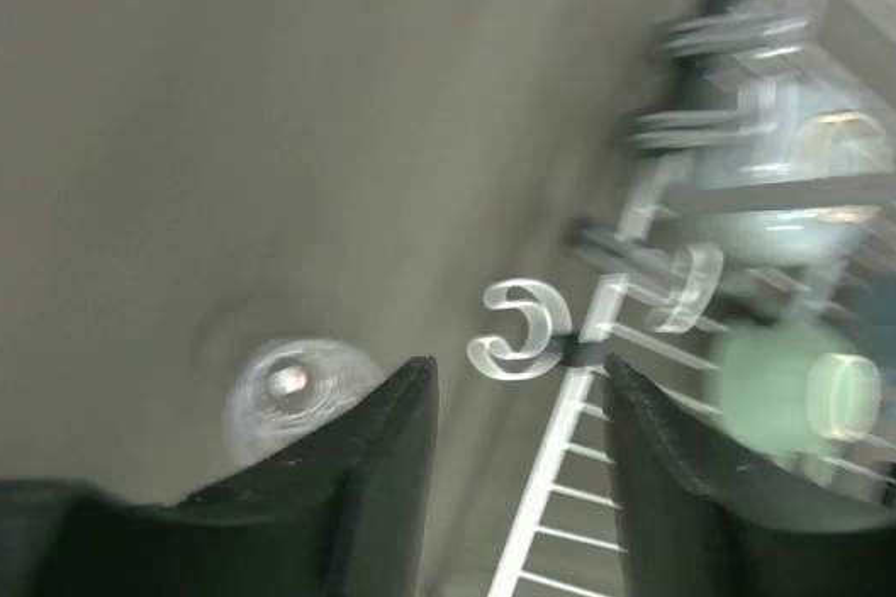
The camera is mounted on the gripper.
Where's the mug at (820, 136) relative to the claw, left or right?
Looks like right.

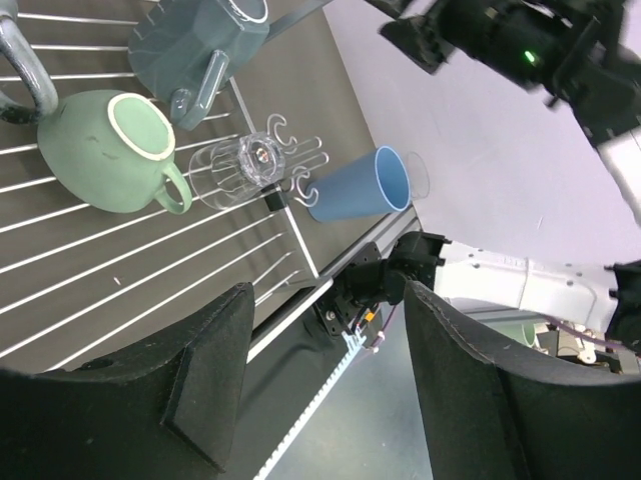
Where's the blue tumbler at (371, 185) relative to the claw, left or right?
Looks like right.

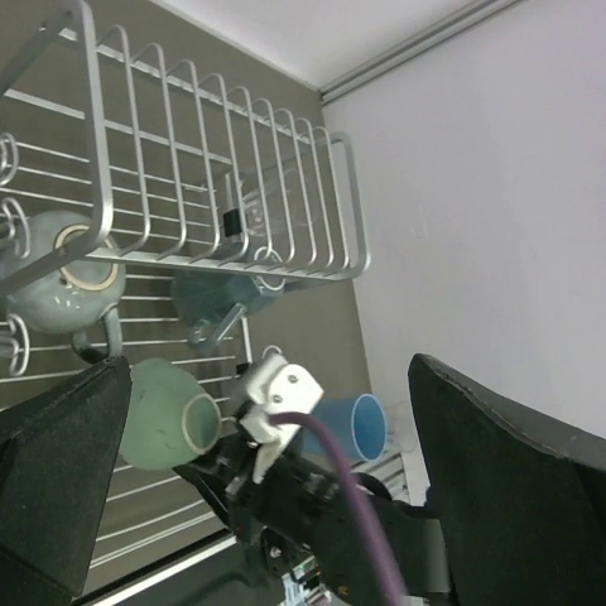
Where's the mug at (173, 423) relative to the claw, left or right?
Looks like left.

